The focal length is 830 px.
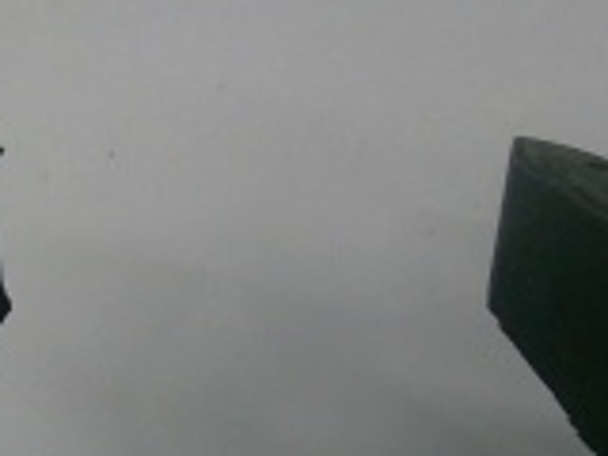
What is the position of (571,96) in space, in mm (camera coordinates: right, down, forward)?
(47, -24, 153)

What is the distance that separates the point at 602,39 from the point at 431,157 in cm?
4.1

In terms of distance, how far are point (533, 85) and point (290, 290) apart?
0.06 metres

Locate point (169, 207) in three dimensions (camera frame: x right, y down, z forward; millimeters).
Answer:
(-25, -4, 150)

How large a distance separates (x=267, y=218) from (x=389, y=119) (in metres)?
0.03

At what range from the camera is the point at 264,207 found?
0.485 ft

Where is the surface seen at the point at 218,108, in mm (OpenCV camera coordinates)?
(-17, -24, 163)

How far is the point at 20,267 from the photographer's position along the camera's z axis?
147mm

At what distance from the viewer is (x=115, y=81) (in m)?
0.17

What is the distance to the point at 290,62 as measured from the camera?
6.63 inches

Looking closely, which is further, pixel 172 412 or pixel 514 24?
pixel 514 24

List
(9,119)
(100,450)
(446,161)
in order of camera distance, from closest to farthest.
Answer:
1. (100,450)
2. (446,161)
3. (9,119)

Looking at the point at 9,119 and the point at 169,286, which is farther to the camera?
the point at 9,119

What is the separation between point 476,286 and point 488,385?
16 millimetres

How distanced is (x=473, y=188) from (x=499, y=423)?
0.135 ft

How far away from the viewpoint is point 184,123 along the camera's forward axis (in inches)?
6.40

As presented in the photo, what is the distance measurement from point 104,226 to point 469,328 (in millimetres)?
66

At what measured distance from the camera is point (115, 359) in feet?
0.44

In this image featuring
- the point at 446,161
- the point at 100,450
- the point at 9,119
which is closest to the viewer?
the point at 100,450

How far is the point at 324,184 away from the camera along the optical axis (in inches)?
5.86

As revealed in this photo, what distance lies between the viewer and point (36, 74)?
0.18 meters

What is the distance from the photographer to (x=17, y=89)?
176mm

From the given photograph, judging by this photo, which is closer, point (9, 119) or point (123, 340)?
point (123, 340)
